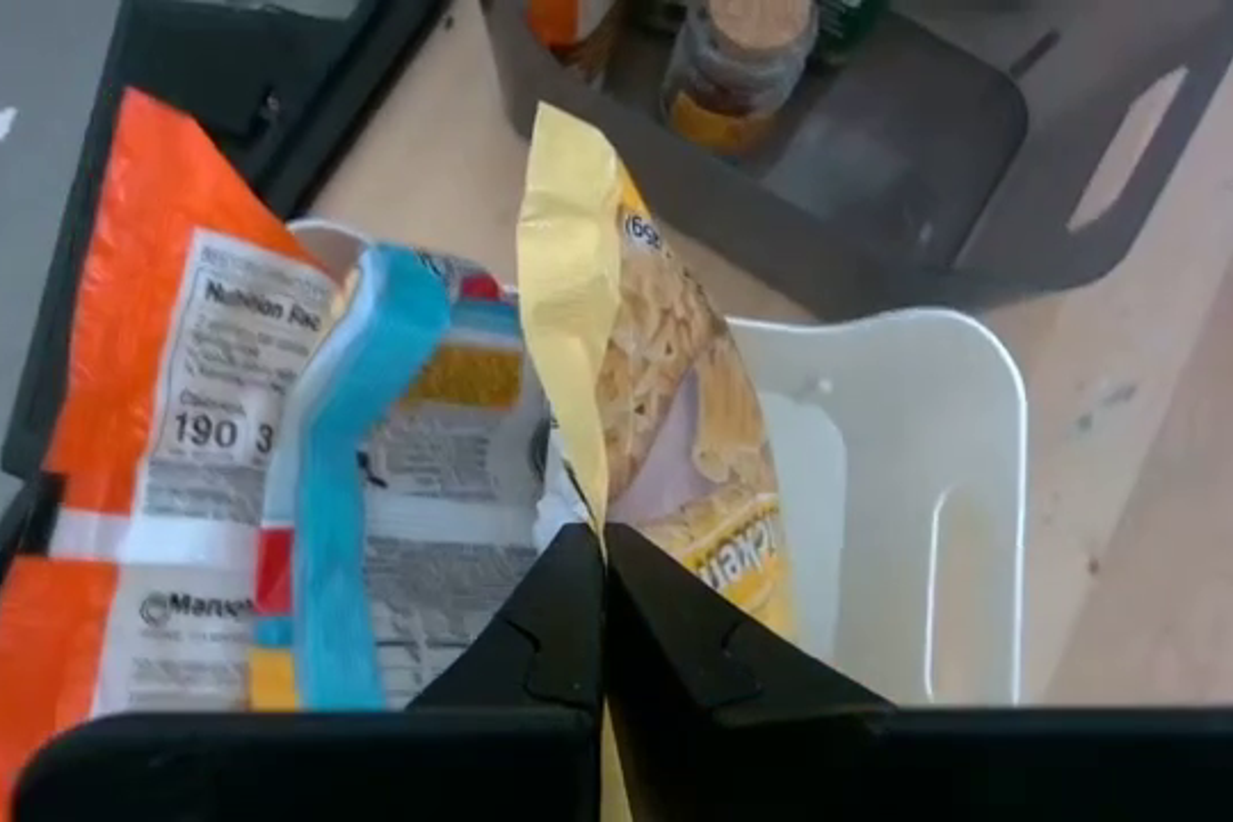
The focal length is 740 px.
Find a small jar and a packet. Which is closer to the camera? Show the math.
Small jar: at (745, 42), depth ~ 21.4 cm
Packet: at (400, 551), depth ~ 13.9 cm
Depths: 13.9 < 21.4
Closer: packet
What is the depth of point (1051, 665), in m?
0.242
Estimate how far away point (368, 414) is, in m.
0.136
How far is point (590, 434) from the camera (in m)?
0.106
